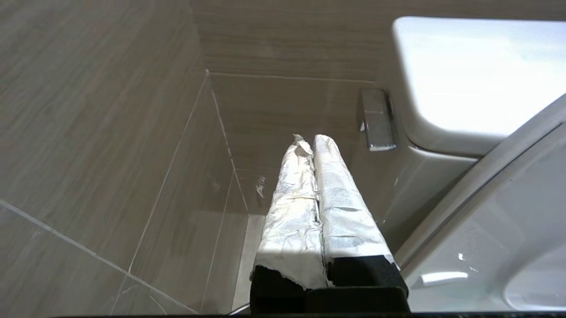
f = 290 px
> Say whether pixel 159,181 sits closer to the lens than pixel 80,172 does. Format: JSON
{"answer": false}
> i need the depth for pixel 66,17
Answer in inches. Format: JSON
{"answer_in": 9.9}
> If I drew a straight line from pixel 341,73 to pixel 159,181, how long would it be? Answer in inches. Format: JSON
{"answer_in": 15.2}
